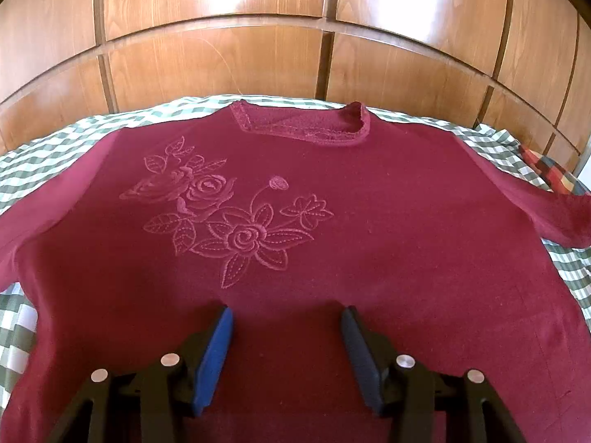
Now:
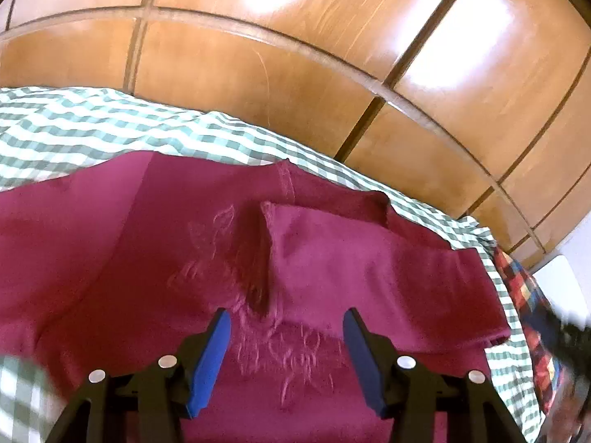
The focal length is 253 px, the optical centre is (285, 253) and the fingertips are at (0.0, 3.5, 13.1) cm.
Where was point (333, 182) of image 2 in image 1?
[299, 108]
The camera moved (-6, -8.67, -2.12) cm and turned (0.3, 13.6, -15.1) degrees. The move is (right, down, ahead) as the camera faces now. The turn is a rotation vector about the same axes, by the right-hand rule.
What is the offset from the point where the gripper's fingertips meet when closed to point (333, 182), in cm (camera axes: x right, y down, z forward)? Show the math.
Same point in image 1: (299, 108)
Lens distortion: too large to triangulate
Depth ≈ 29.5 cm
Right of the camera ≈ 5.8 cm
Down from the camera ≈ -8.5 cm
From the fingertips = (right, down, depth) - fingertips = (5.8, -8.5, 29.5) - (0.0, 3.5, 13.1) = (5.8, -12.0, 16.4) cm
Is that point where the fingertips would close? no
